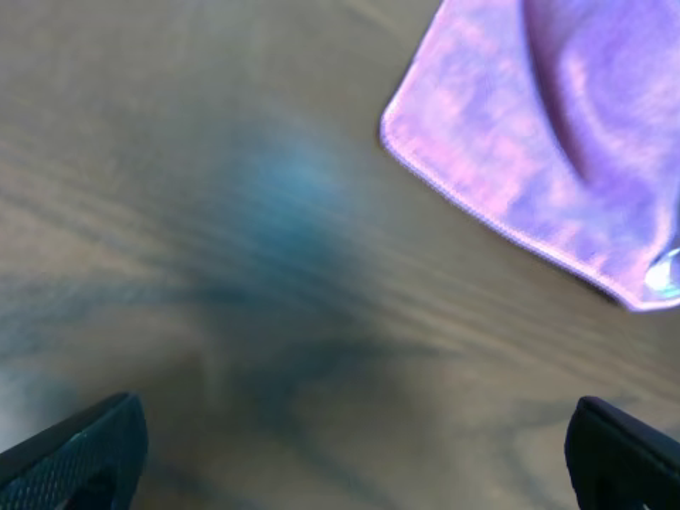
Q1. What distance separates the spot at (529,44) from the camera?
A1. It's about 32.9 centimeters away.

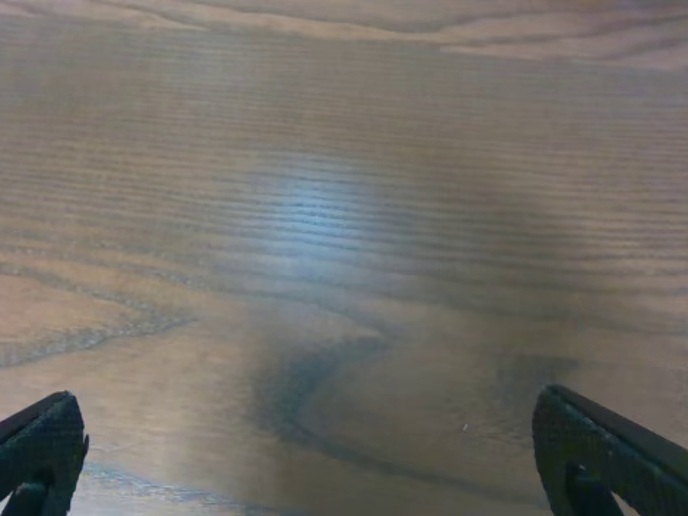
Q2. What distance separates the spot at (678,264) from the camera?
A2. It's about 22.3 centimeters away.

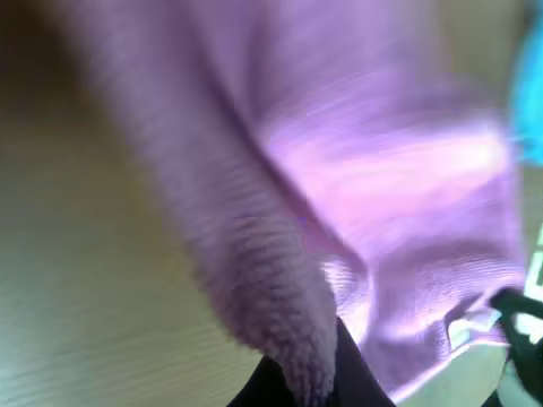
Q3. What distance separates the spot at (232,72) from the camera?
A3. It's about 15.8 centimeters away.

